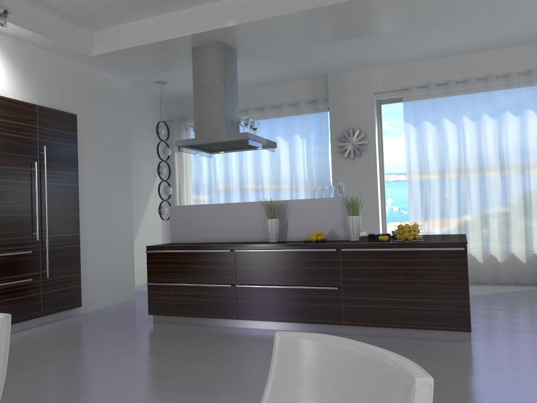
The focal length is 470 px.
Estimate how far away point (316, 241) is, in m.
4.689
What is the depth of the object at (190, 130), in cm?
579.5
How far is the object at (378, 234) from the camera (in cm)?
489.6
